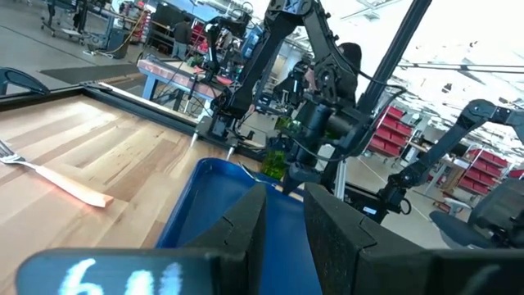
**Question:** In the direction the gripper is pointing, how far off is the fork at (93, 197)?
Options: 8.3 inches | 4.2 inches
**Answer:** 8.3 inches

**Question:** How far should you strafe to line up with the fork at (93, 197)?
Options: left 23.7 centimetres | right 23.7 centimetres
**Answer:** left 23.7 centimetres

